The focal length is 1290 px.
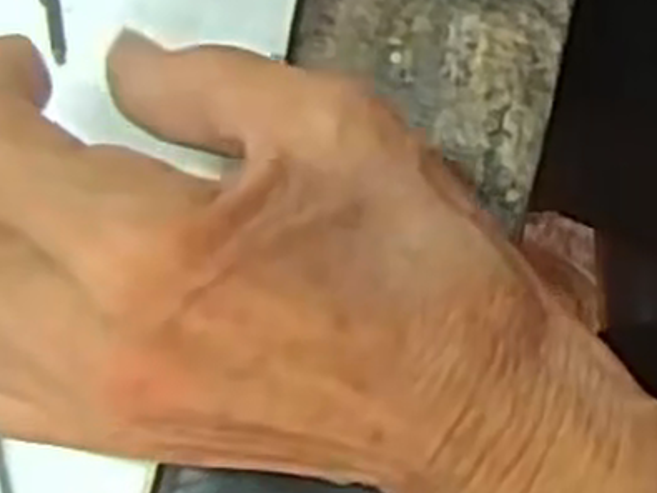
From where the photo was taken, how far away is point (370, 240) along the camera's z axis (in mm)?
207

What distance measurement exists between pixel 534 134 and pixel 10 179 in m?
0.118

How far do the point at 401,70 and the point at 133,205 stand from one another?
0.101 meters

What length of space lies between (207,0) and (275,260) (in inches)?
3.81

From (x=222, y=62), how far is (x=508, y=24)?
7.3cm

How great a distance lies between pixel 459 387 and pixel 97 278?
0.058m

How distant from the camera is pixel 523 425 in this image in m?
0.209

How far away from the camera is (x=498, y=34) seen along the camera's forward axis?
27.8 centimetres

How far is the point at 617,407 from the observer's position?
0.212 m

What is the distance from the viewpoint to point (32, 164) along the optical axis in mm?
202

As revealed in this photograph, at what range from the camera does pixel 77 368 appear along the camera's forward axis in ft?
0.674

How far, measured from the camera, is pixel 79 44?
278 millimetres

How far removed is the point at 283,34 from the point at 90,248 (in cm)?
9.7

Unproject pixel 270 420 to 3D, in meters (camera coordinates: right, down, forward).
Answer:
(-0.009, 0.028, 0.210)

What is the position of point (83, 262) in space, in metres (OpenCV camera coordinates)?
(-0.035, 0.002, 0.193)

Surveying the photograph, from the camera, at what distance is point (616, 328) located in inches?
17.83

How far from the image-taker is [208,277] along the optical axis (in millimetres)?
194

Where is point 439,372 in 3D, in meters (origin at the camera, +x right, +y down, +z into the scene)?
(0.018, 0.020, 0.205)
